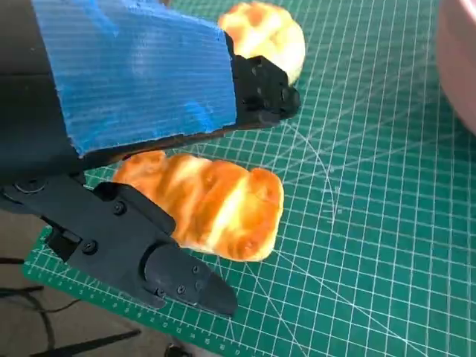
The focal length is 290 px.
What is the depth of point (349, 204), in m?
0.197
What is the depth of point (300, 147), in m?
0.222
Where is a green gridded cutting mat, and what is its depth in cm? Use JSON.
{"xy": [372, 260], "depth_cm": 17.9}
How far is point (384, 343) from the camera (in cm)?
16.0
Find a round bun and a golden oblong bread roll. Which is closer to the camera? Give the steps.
Round bun: pixel (269, 44), depth ~ 21.6 cm
Golden oblong bread roll: pixel (204, 203), depth ~ 16.8 cm
Compare the depths: 16.8 < 21.6
Closer: golden oblong bread roll
